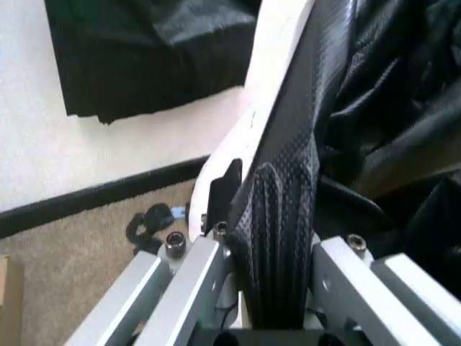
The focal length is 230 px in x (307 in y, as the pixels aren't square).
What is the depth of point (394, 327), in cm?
5.3
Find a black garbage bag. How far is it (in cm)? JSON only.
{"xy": [132, 58], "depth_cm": 34.5}
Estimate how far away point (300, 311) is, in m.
0.088
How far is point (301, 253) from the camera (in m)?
0.085
